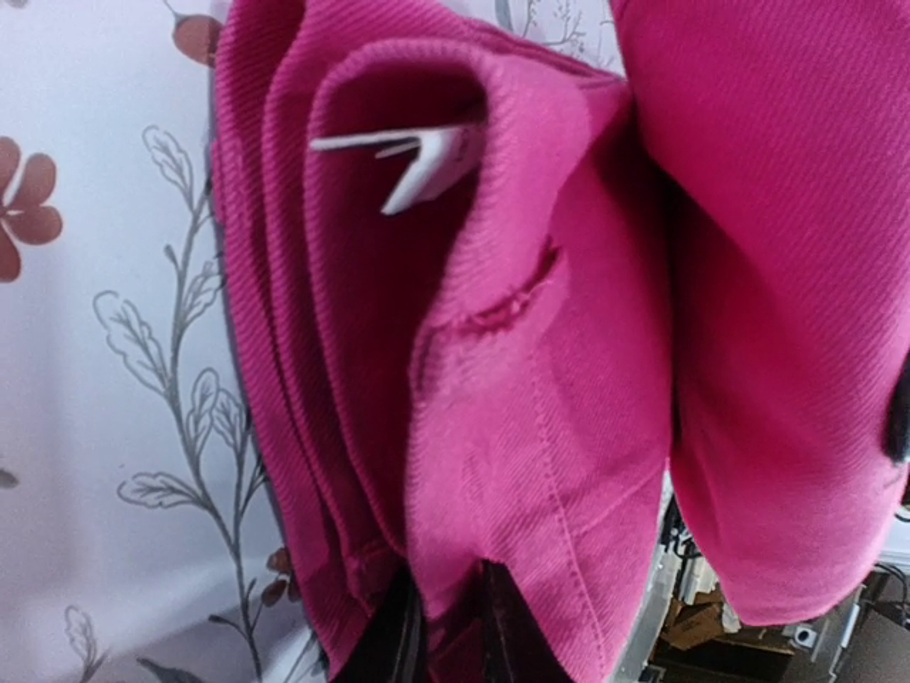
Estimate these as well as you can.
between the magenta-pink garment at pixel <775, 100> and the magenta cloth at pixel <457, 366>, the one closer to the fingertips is the magenta cloth.
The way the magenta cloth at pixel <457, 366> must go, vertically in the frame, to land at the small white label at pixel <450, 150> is up.
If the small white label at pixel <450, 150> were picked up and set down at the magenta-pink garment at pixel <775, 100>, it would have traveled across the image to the right.
